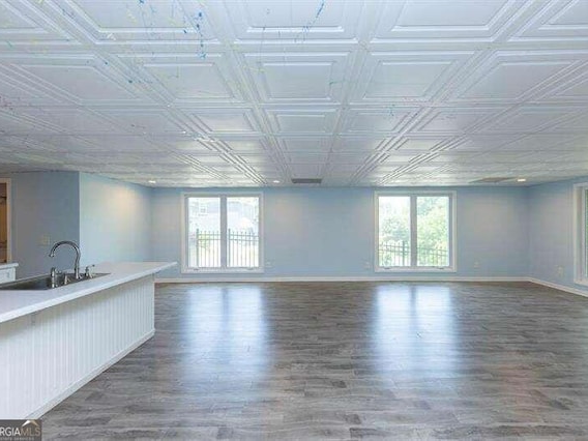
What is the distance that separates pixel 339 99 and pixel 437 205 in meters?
6.62

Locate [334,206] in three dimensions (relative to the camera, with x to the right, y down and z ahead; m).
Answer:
(0.99, -0.34, 8.21)

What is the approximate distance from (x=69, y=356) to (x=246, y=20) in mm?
2928

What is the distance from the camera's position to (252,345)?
3.97 m

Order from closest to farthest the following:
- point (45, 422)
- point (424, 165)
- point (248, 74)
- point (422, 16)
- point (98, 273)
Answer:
point (422, 16), point (248, 74), point (45, 422), point (98, 273), point (424, 165)

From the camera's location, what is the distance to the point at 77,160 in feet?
16.0

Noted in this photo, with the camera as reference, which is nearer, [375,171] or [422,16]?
[422,16]

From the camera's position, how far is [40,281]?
3.13 m

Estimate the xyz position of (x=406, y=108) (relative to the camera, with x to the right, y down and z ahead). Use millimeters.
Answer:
(865, -862, 2598)

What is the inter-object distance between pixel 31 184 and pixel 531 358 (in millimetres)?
7465

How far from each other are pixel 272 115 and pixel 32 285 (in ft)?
8.21

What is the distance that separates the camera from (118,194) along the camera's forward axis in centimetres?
702

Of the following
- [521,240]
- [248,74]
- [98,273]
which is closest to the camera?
[248,74]

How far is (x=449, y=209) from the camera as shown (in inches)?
322

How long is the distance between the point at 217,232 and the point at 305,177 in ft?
10.2

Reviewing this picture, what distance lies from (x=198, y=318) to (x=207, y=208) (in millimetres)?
3806

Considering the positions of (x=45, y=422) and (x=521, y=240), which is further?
(x=521, y=240)

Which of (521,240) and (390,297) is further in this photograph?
(521,240)

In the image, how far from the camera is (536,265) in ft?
25.1

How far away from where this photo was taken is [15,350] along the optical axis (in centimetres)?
238

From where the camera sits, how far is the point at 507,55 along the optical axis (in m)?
1.78

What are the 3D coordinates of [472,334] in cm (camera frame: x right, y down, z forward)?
(224, 143, 420)

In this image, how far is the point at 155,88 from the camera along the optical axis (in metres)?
2.28
